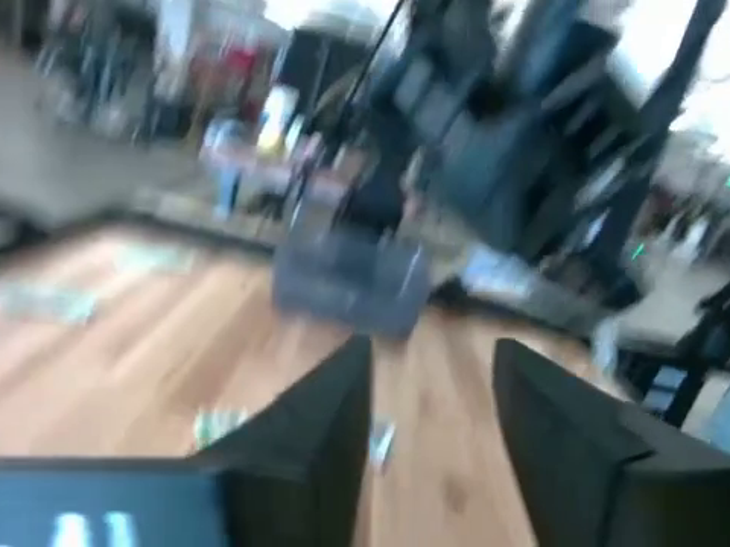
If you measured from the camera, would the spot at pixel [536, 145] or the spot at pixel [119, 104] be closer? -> spot at pixel [536, 145]
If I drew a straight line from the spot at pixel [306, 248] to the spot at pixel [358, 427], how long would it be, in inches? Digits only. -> 25.6
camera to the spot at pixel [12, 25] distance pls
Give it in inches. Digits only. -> 166.6
